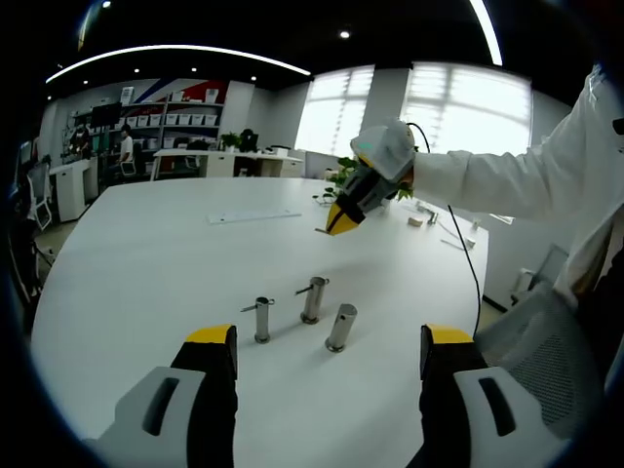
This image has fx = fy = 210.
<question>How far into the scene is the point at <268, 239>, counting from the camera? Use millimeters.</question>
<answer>454 millimeters</answer>
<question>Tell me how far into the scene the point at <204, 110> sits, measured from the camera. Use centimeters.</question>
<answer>368.6 centimeters</answer>
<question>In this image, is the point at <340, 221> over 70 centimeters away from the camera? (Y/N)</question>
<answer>N</answer>
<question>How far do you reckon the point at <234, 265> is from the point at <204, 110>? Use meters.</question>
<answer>5.384 meters</answer>
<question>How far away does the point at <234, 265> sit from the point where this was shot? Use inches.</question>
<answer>13.2 inches</answer>
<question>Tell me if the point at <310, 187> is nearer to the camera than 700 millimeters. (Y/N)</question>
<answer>N</answer>
